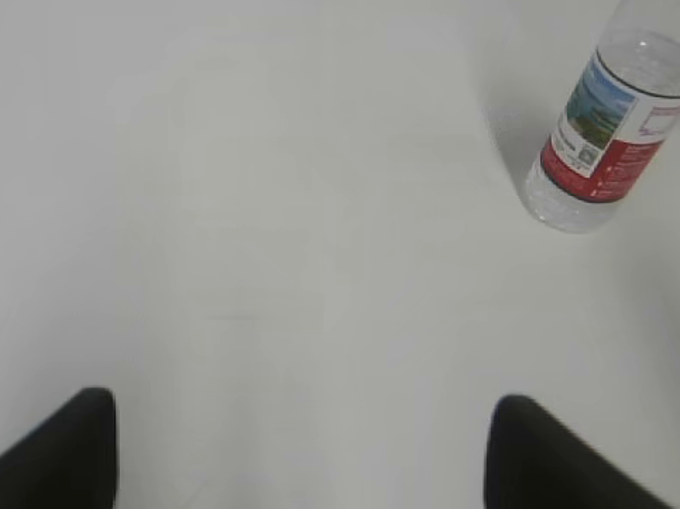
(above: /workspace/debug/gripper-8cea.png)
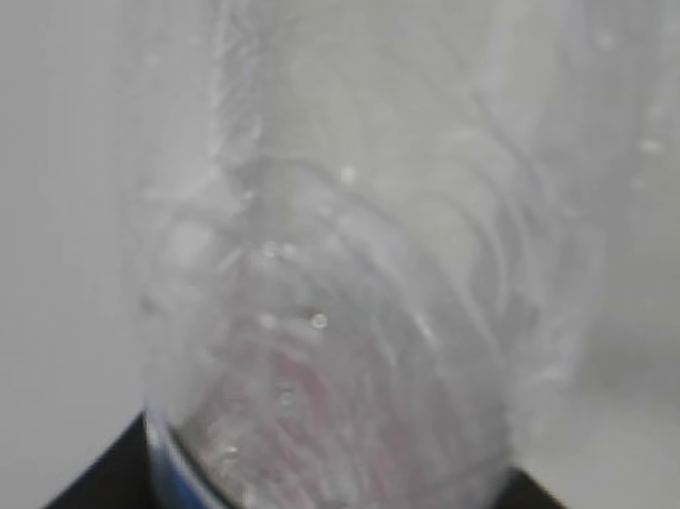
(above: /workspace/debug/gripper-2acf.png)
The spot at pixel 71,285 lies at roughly 31.5 cm from the camera.
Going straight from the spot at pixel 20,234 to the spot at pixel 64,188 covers 2.9 cm.
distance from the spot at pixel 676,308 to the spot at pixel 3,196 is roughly 27.4 cm
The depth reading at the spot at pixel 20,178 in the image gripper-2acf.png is 30.7 cm.
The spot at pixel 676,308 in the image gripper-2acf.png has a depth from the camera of 24.2 cm.
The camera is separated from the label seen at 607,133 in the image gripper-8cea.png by 40.6 cm.
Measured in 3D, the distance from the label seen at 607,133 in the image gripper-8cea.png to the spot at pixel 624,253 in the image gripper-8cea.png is 11.0 cm.
